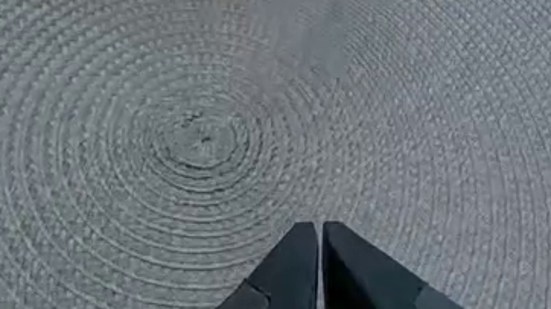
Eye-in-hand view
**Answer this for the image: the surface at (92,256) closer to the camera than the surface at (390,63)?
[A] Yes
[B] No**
[A]

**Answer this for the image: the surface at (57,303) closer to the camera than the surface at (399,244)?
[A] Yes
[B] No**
[A]

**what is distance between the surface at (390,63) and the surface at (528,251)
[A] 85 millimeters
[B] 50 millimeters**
[A]

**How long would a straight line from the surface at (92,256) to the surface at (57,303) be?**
16 millimeters

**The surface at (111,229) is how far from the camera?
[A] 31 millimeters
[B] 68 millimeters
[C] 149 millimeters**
[C]

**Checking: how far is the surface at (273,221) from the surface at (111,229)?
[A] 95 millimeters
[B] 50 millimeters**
[B]

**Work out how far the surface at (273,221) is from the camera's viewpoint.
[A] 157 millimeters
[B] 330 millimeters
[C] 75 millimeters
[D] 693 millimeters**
[A]

